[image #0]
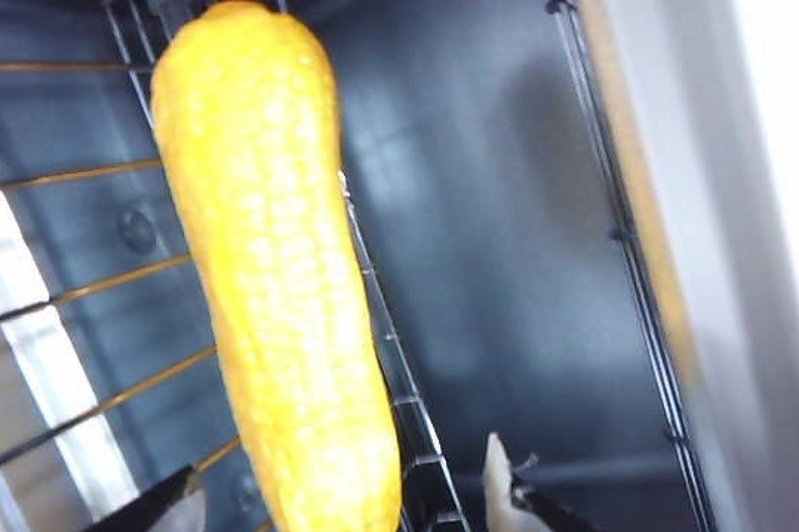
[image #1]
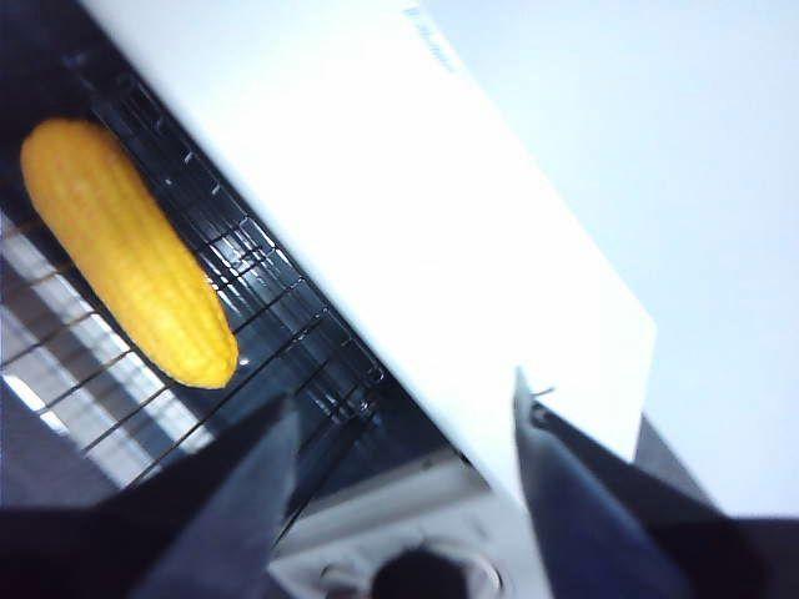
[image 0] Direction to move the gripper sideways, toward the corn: left.
